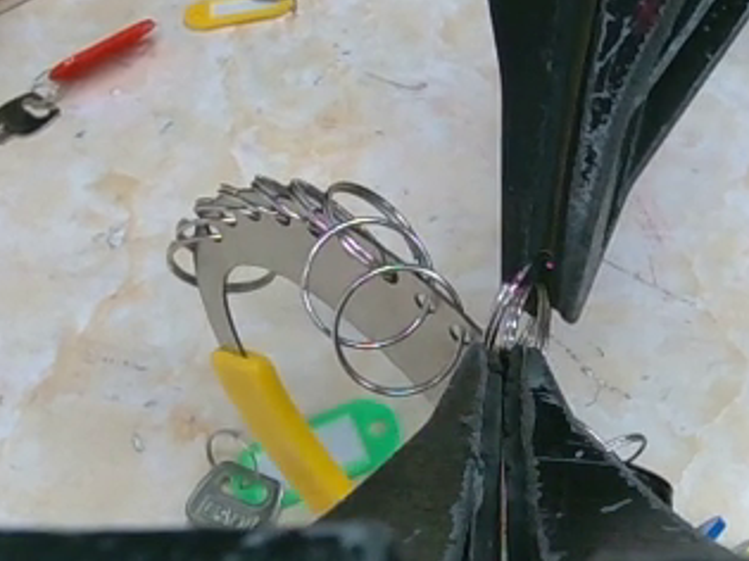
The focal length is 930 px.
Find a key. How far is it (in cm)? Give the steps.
Location: (238, 500)
Edge pixels: (194, 493), (280, 500)
Span in the image = sqrt((280 - 194)**2 + (500 - 493)**2) = 86 px
Real span ~ 2.4 cm
Depth = focal length * real span / span in the image = 930 * 2.4 / 86 = 26.0 cm
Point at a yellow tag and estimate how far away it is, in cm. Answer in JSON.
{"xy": [234, 8], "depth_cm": 41.1}
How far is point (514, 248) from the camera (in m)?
0.155
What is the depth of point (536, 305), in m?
0.158
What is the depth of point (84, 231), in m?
0.325
